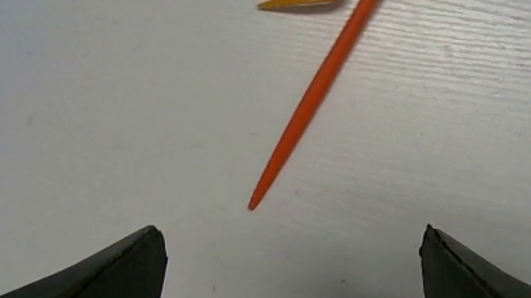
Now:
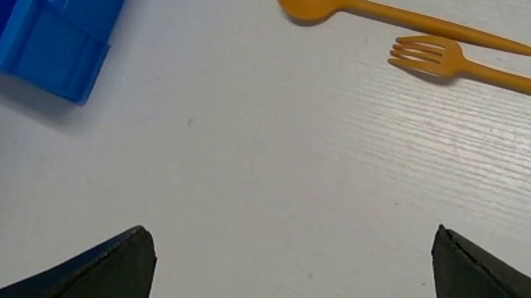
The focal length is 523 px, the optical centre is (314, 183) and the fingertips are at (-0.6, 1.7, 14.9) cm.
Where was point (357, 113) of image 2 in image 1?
[232, 78]
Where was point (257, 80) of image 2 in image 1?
[100, 56]
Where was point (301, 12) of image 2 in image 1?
out of view
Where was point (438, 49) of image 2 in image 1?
out of view
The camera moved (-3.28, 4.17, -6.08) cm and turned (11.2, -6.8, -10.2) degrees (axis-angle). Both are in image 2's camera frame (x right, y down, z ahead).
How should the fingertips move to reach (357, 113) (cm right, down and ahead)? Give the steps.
In image 1: (232, 78)
Lens distortion: small
With the camera's turn undone = (232, 78) rotated by (-11.2, 6.8, 10.2) degrees = (306, 175)
Parallax in y = 175 − 113 = 62 px
Pixels from centre = 175 − 183 = -8 px
Depth = (focal length × move down − pixels from centre × move ahead) / parallax = (523 × 4.17 − (-8) × (-6.08)) / 62 = (2180.91 − 48.64) / 62 = 2132.27 / 62 = 34.4 cm
Right of the camera = (x − centre x) × depth / focal length = (357 − 314) × 34.4 / 523 = 2.8 cm
Down from the camera = (y − centre y) × depth / focal length = (113 − 183) × 34.4 / 523 = -4.6 cm
Offset = (right, down, depth) − fingertips = (2.8, -4.6, 34.4) − (-0.6, 1.7, 14.9) = (3.4, -6.3, 19.5) cm
Would the fingertips close on that exact spot? no
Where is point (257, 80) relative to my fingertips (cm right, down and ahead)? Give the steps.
In image 1: (100, 56)
Lens distortion: small
With the camera's turn undone = (100, 56) rotated by (-11.2, 6.8, 10.2) degrees = (190, 135)
Parallax in x = 190 − 257 = -67 px
Pixels from centre = 190 − 314 = -124 px
Depth = (focal length × move right − pixels from centre × move ahead) / parallax = (523 × (-3.28) − (-124) × (-6.08)) / (-67) = (-1715.44 − 753.92) / (-67) = -2469.36 / (-67) = 36.9 cm
Right of the camera = (x − centre x) × depth / focal length = (257 − 314) × 36.9 / 523 = -4.0 cm
Down from the camera = (y − centre y) × depth / focal length = (80 − 183) × 36.9 / 523 = -7.3 cm
Offset = (right, down, depth) − fingertips = (-4.0, -7.3, 36.9) − (-0.6, 1.7, 14.9) = (-3.4, -9.0, 22.0) cm
Would the fingertips close on that exact spot? no
